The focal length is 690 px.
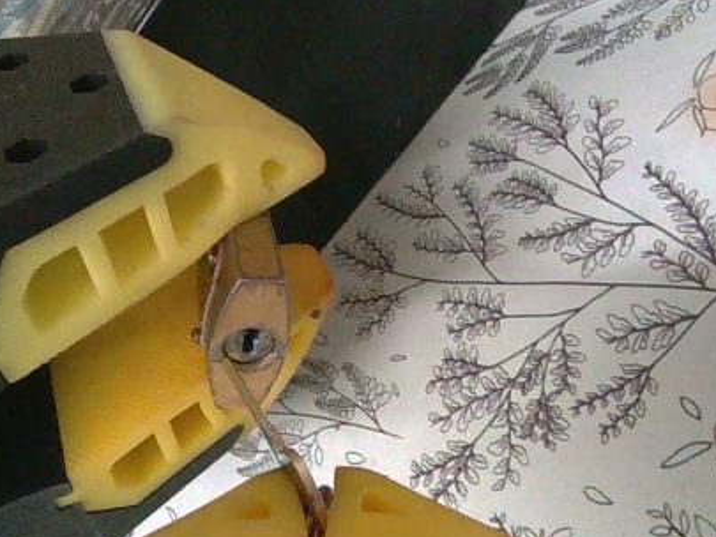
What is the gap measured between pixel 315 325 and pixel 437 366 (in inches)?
1.62

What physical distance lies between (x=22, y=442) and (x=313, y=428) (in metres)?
0.090

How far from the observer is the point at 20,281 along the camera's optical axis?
0.084 metres

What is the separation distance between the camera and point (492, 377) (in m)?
0.159

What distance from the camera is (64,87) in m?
0.098

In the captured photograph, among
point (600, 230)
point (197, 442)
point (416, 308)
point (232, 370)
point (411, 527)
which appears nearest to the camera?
point (411, 527)

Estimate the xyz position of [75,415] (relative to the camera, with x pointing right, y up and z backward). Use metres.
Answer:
(-0.048, -0.025, -0.114)

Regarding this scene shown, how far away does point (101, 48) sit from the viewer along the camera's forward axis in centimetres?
10.7

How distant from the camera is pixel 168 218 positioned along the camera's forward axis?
0.097 meters

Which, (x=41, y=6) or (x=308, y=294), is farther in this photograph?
(x=41, y=6)

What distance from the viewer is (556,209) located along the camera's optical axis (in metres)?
0.162

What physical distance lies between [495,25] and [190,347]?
12.5 centimetres

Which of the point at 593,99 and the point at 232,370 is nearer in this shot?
the point at 232,370

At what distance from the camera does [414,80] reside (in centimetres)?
18.9

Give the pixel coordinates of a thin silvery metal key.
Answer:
[273,437]

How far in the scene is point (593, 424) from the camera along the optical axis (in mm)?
141

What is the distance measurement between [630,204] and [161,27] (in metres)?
0.108

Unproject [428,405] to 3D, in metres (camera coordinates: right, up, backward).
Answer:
(0.017, -0.033, -0.167)

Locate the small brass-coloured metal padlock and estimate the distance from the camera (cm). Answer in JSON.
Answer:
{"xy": [246, 315], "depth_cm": 10.1}
